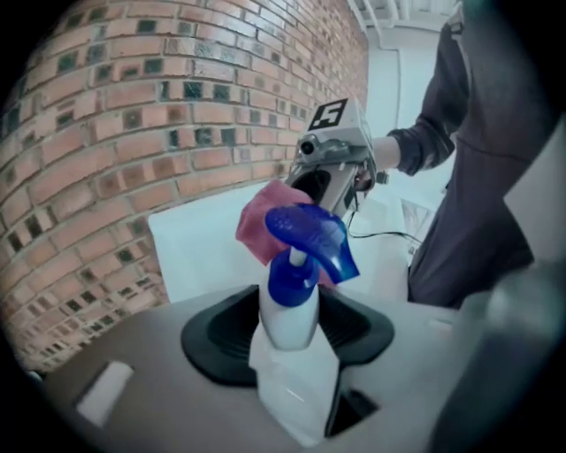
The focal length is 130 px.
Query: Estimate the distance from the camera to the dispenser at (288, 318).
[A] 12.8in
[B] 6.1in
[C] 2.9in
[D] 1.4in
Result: [C]
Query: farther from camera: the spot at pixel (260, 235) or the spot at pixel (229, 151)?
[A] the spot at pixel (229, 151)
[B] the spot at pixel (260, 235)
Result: [A]
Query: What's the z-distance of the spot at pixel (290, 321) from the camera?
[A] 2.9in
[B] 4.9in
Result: [A]
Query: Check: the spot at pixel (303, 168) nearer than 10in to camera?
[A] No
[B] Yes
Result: [B]
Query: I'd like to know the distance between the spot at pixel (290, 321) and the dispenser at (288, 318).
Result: 0.1in
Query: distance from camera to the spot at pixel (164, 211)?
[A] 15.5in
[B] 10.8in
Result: [B]
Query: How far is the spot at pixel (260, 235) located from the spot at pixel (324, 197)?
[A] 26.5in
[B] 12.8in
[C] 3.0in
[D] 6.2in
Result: [C]
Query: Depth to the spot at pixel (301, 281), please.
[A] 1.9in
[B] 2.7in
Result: [B]
